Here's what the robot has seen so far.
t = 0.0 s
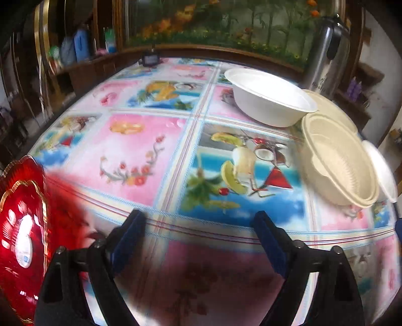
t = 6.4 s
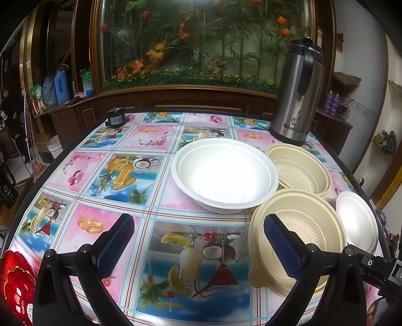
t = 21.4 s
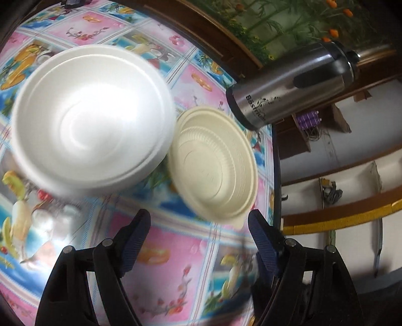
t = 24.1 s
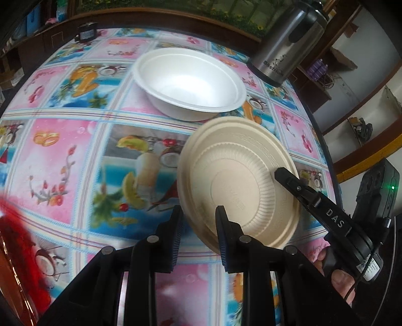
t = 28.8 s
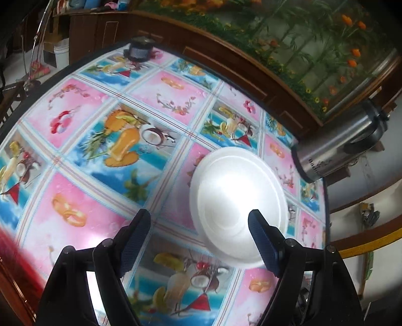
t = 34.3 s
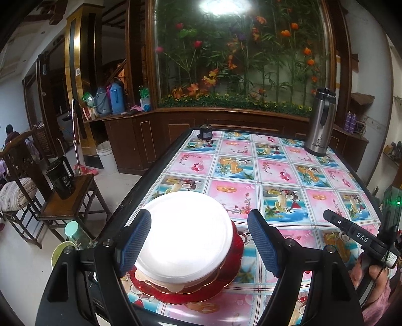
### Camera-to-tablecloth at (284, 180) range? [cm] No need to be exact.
42 centimetres

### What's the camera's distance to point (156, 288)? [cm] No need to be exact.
17 centimetres

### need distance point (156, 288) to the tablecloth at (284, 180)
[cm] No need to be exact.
43 centimetres

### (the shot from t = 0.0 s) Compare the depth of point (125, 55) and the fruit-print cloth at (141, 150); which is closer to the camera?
the fruit-print cloth at (141, 150)

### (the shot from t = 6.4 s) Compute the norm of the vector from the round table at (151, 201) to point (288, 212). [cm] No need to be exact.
20 centimetres

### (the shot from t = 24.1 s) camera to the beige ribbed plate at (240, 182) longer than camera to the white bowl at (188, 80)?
nope

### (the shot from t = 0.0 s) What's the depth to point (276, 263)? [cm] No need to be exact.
7 centimetres

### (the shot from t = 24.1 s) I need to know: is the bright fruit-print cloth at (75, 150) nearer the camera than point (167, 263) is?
nope

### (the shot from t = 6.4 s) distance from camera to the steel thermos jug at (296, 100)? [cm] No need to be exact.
31 centimetres

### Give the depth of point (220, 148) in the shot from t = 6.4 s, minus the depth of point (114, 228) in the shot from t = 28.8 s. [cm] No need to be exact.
12 centimetres

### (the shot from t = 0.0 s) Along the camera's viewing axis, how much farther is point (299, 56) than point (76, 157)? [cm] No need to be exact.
63 centimetres

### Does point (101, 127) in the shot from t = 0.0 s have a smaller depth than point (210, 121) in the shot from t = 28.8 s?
yep

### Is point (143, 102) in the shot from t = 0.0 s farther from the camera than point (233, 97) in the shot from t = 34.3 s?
nope

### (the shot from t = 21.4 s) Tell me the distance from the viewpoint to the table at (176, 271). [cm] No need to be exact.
15 centimetres

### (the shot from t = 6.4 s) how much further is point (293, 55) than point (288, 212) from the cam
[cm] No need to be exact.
6 centimetres

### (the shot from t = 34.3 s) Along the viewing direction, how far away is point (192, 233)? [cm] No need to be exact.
20 centimetres

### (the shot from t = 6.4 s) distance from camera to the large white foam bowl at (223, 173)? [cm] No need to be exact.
26 centimetres

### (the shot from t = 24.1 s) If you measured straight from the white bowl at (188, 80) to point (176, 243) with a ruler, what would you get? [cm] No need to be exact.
23 centimetres

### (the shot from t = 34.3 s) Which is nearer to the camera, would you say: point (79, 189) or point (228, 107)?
point (79, 189)

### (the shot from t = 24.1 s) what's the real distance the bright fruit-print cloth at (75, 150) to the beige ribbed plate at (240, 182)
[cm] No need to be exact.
19 centimetres

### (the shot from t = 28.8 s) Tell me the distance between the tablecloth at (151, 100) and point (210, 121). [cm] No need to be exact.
11 centimetres

